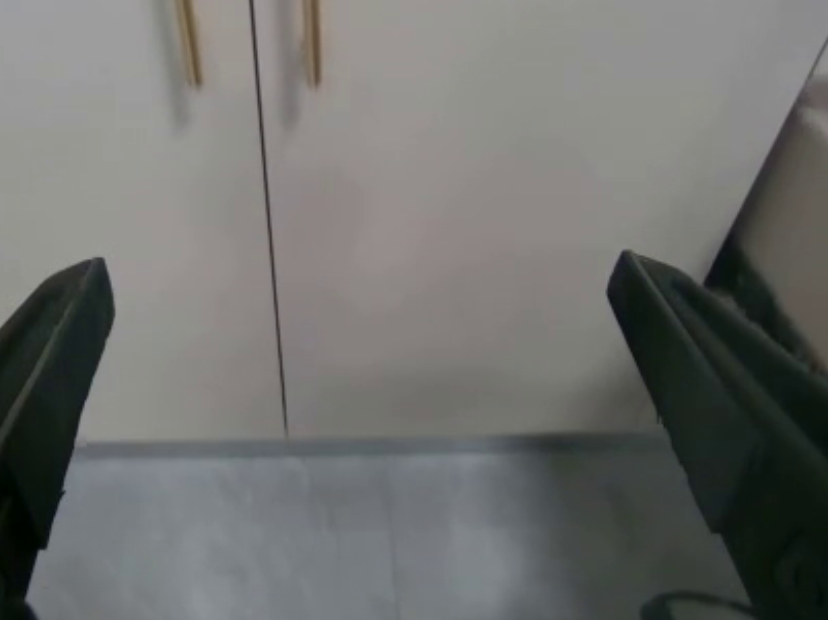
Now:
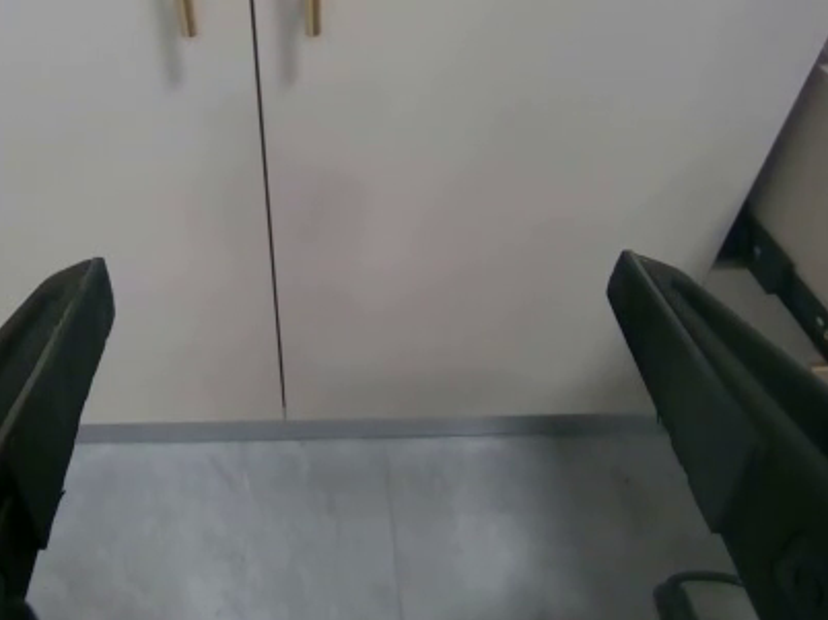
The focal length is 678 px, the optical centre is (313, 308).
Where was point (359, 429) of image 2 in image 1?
[359, 445]
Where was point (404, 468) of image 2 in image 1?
[403, 484]
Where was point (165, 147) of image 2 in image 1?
[172, 183]
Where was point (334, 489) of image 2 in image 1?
[334, 504]
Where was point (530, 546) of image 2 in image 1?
[524, 561]
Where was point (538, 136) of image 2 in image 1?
[529, 173]
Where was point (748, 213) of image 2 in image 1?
[733, 242]
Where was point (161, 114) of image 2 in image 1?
[168, 153]
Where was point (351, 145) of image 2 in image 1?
[350, 181]
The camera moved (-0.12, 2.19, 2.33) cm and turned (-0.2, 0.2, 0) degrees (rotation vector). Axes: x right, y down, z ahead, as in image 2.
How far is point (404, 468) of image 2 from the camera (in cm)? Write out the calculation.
Same point in image 1: (403, 484)
Lens distortion: small
Corrected for the turn = (403, 484) rotated by (0.2, -0.2, 0) degrees = (401, 481)
Shift in y = 481 - 468 = 13 px
Pixels from centre = 481 - 308 = 173 px
Depth = (focal length · move down - pixels from centre · move ahead) / shift = (678 · 2.19 - 173 · 2.33) / 13 = (1484.82 - 403.09) / 13 = 1081.73 / 13 = 83.2 cm
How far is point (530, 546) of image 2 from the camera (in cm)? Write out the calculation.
Same point in image 1: (524, 561)
Lens distortion: small
Corrected for the turn = (524, 561) rotated by (0.2, -0.2, 0) degrees = (521, 558)
Shift in y = 558 - 546 = 12 px
Pixels from centre = 558 - 308 = 250 px
Depth = (focal length · move down - pixels from centre · move ahead) / shift = (678 · 2.19 - 250 · 2.33) / 12 = (1484.82 - 582.5) / 12 = 902.32 / 12 = 75.2 cm
